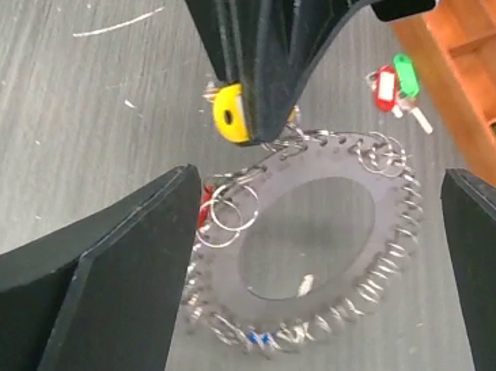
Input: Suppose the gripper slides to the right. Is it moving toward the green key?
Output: Yes.
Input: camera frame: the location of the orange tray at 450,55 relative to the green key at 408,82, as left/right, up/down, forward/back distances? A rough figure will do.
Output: Right 5 cm; up 3 cm; forward 1 cm.
